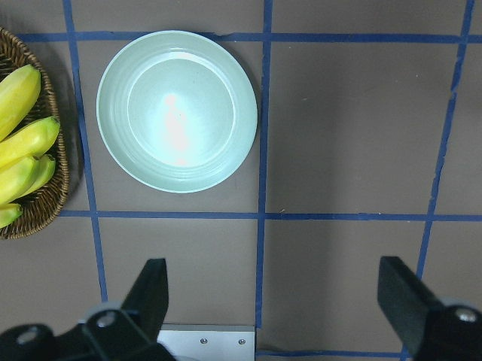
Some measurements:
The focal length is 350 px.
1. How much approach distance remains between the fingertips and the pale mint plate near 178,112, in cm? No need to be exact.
~31 centimetres
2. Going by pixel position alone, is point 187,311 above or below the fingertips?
below
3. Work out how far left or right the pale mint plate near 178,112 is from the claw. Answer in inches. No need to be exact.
left 4 inches
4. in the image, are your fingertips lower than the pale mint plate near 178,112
yes
